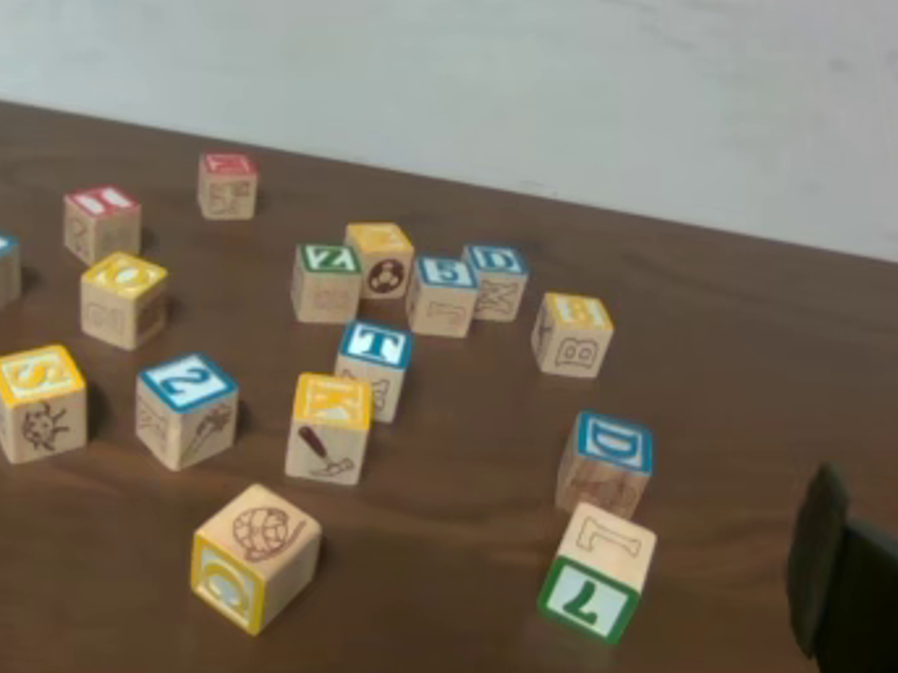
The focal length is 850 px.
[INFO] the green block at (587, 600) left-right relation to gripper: right
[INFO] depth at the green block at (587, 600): 293 mm
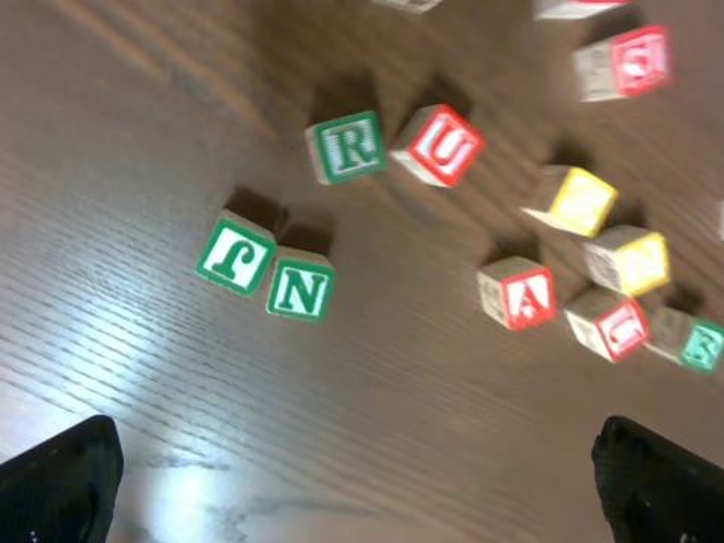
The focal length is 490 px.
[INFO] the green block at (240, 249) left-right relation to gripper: left
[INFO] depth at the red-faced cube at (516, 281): 269 mm
